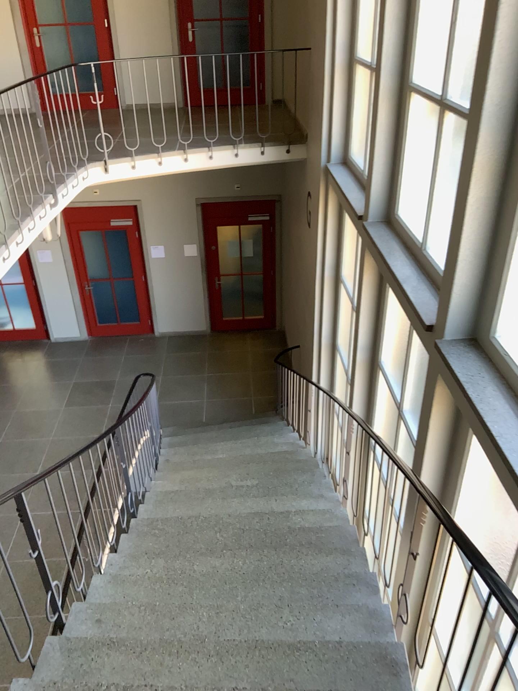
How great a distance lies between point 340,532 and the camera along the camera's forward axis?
3953mm

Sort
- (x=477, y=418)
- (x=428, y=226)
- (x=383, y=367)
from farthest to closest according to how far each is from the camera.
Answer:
(x=383, y=367) → (x=428, y=226) → (x=477, y=418)

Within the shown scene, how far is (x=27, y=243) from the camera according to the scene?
4.41m

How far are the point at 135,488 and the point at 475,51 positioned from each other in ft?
12.5

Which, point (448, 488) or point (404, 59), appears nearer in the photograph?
point (448, 488)

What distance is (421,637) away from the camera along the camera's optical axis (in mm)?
2426

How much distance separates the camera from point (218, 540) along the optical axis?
385 centimetres

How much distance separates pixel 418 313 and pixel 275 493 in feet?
7.55

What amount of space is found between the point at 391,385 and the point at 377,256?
0.97 m

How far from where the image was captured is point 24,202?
4293mm

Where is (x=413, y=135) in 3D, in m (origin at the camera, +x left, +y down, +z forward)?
(-0.98, -1.28, 3.64)

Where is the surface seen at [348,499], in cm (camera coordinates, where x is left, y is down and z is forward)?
(-66, 118, 423)

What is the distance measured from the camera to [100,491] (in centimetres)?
351

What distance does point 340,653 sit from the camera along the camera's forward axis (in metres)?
2.56

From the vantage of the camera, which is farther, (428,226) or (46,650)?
(428,226)

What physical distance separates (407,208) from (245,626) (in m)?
2.63

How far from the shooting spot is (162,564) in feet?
11.5

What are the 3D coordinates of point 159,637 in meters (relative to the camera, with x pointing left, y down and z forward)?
(0.46, 1.40, 2.70)

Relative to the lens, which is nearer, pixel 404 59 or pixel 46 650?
pixel 46 650

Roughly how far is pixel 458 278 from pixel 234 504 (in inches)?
106

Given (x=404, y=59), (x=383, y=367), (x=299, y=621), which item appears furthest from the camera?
(x=383, y=367)

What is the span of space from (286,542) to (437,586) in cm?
172

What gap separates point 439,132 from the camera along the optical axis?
124 inches
